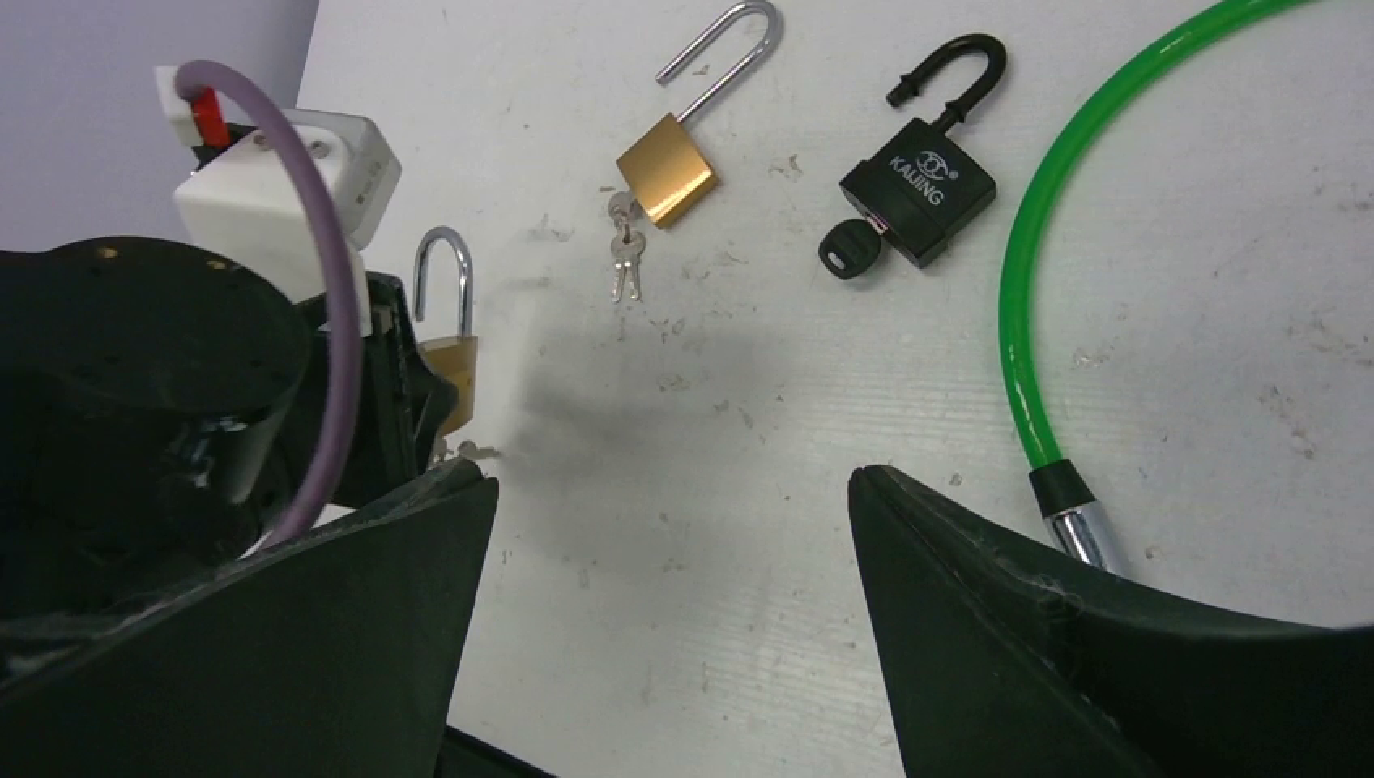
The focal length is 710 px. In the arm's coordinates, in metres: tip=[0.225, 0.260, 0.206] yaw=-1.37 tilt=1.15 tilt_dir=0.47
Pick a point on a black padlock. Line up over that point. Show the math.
Black padlock: at (917, 190)
Going straight down, the gripper lands at: (898, 505)
Error right in the picture ≈ 0.024 m
Error up in the picture ≈ 0.140 m
Picture right, in the arm's axes = (cos(yaw), sin(yaw)) = (cos(-1.37), sin(-1.37)) = (0.199, -0.980)
Picture up, in the arm's axes = (-sin(yaw), cos(yaw)) = (0.980, 0.199)
Move = error right · picture right + error up · picture up = 0.024 · (0.199, -0.980) + 0.140 · (0.980, 0.199) = (0.142, 0.004) m
Target = tip + move = (0.225, 0.260) + (0.142, 0.004) = (0.367, 0.264) m
Distance to move = √(0.142² + 0.004²) = 0.142 m
Lined up before the move (within 0.02 m)? 0.142 ≥ 0.02, so no
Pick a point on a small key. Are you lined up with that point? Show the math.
Small key: at (627, 247)
Going straight down, the gripper lands at: (898, 505)
Error right in the picture ≈ -0.151 m
Error up in the picture ≈ 0.158 m
Picture right, in the arm's axes = (cos(yaw), sin(yaw)) = (cos(-1.37), sin(-1.37)) = (0.199, -0.980)
Picture up, in the arm's axes = (-sin(yaw), cos(yaw)) = (0.980, 0.199)
Move = error right · picture right + error up · picture up = -0.151 · (0.199, -0.980) + 0.158 · (0.980, 0.199) = (0.125, 0.179) m
Target = tip + move = (0.225, 0.260) + (0.125, 0.179) = (0.350, 0.439) m
Distance to move = √(0.125² + 0.179²) = 0.218 m
Lined up (within 0.02 m)? 0.218 ≥ 0.02, so no
